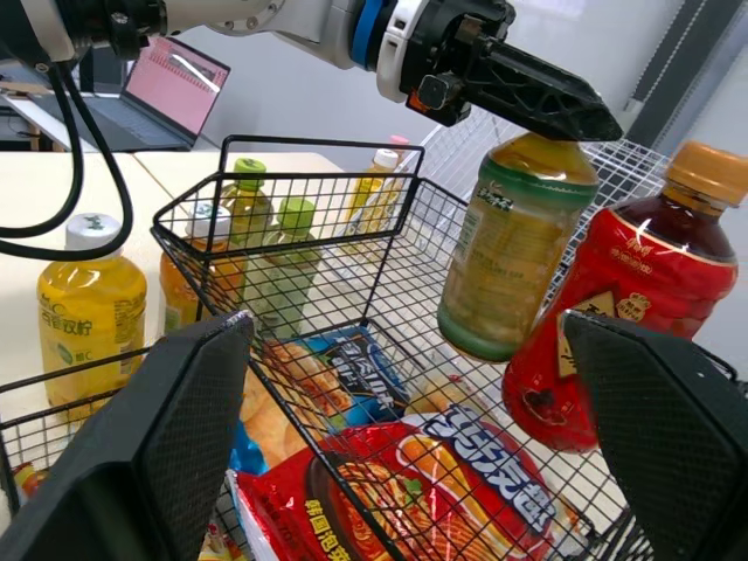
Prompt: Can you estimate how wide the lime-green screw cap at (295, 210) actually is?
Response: around 0.030 metres

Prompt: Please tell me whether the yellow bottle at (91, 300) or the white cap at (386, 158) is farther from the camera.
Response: the white cap

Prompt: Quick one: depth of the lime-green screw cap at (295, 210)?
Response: around 0.393 metres

